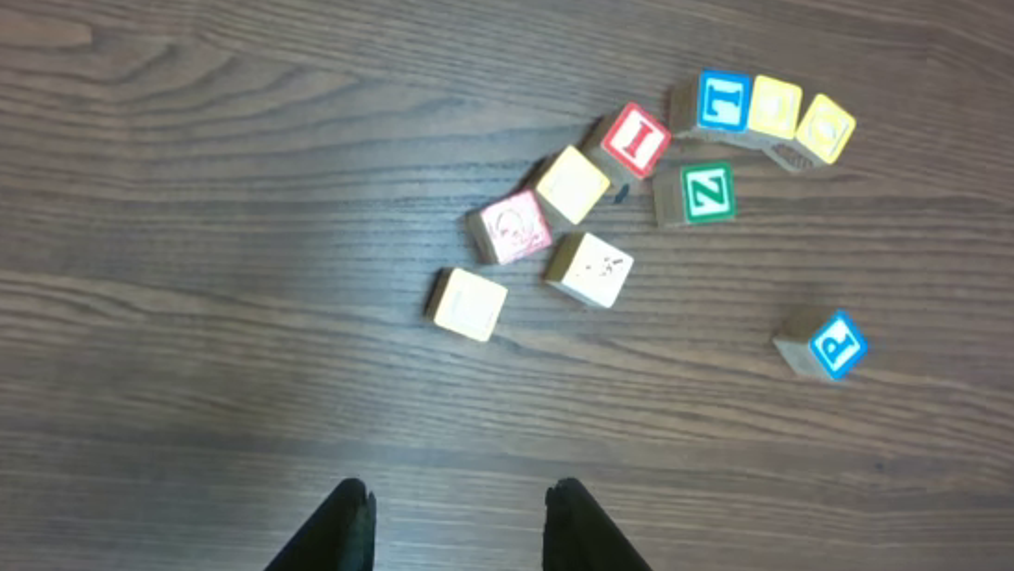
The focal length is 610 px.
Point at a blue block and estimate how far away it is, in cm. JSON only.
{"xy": [833, 345], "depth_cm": 34.1}
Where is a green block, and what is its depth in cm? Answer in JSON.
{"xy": [705, 193], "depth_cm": 32.1}
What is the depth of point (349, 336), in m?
0.319
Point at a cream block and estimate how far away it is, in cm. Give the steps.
Pixel: (592, 269)
Edges: (573, 298), (602, 240)
Size in the image = sqrt((602 - 573)**2 + (298 - 240)**2) = 65 px
Actual size ~ 3.4 cm
Distance = focal length * actual size / size in the image = 610 * 3.4 / 65 = 31.9 cm
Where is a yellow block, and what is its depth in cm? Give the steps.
Pixel: (468, 303)
Edges: (452, 333), (475, 272)
Size in the image = sqrt((475 - 452)**2 + (333 - 272)**2) = 65 px
Actual size ~ 3.2 cm
Distance = focal length * actual size / size in the image = 610 * 3.2 / 65 = 30.0 cm
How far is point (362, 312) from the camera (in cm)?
32.0
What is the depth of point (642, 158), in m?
0.313
